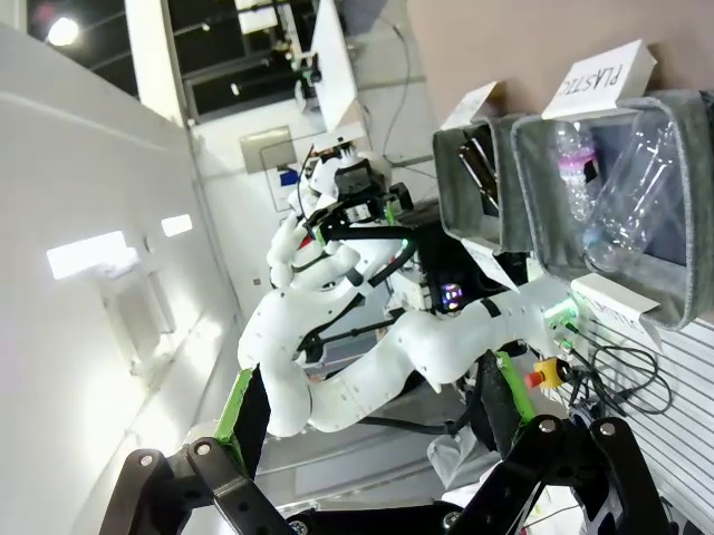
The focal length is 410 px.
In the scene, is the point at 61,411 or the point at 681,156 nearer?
the point at 681,156

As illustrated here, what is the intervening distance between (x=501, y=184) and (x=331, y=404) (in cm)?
45.1

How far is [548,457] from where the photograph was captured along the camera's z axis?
0.276 feet

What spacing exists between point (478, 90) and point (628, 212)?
0.370 metres

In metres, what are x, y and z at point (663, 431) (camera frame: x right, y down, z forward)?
(0.503, 0.245, 0.481)

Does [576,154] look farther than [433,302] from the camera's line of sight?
No

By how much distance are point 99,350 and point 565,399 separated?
2387 millimetres

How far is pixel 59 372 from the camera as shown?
171.3 centimetres

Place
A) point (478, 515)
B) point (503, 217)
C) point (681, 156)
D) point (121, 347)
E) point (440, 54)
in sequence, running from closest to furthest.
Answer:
point (478, 515)
point (681, 156)
point (503, 217)
point (440, 54)
point (121, 347)

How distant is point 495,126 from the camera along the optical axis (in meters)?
0.505

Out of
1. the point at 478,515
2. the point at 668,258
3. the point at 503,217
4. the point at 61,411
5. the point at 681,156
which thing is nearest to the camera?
the point at 478,515

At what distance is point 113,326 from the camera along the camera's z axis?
91.45 inches

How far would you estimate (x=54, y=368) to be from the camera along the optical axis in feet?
5.505

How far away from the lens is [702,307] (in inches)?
10.09

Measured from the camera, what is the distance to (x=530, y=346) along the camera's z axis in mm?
765

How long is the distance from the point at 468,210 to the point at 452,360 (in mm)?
288

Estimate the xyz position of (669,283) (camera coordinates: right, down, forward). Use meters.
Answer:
(0.333, 0.004, 0.332)

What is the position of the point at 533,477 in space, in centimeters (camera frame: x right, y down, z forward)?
(4.1, 4.5, 7.8)

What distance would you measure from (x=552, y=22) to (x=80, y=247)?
266.8cm

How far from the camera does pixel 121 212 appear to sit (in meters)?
2.777

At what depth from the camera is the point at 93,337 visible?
2.087 meters

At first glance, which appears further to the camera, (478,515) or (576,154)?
(576,154)

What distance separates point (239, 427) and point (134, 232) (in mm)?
3290
